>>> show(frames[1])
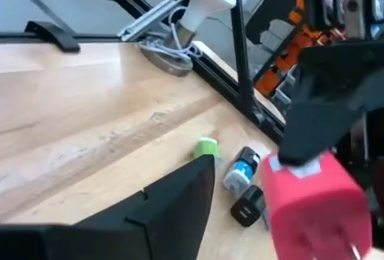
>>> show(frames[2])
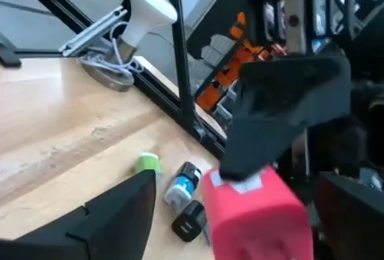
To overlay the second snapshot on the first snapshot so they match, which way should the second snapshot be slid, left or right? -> right
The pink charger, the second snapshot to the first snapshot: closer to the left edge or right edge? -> right edge
